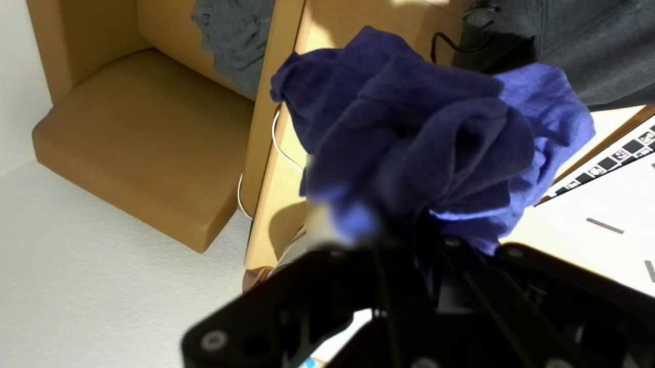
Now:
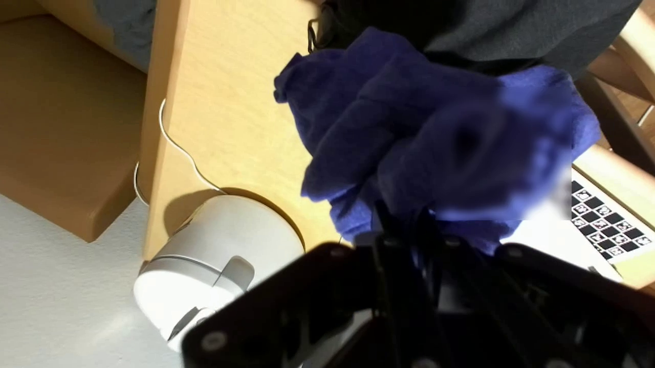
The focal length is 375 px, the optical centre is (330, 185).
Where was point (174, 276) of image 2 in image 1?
hidden
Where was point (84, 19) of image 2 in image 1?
[186, 48]
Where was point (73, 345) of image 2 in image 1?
hidden
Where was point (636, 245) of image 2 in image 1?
out of view
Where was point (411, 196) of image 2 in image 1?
moved
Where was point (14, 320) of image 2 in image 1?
[142, 326]
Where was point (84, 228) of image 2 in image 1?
[195, 240]
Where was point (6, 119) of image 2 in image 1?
[128, 144]
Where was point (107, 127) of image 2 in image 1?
[212, 145]
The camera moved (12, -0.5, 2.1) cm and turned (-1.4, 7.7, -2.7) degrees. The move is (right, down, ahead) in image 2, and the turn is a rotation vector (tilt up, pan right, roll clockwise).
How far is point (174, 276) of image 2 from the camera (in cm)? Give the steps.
In image 1: hidden, so can't triangulate
Depth ≈ 61.9 cm
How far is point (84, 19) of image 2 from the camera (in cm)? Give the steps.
In image 1: (186, 48)
Lens distortion: small
Corrected for the turn = (186, 48) rotated by (1.4, -7.7, 2.7) degrees = (130, 20)
Disparity in x = 130 - 84 = 46 px
Pixels from centre = 130 - 330 = -200 px
Depth = (focal length · move right - pixels from centre · move ahead) / disparity = (375 · 12 - (-200) · 2.1) / 46 = (4500 - (-420)) / 46 = 4920 / 46 = 107.0 cm
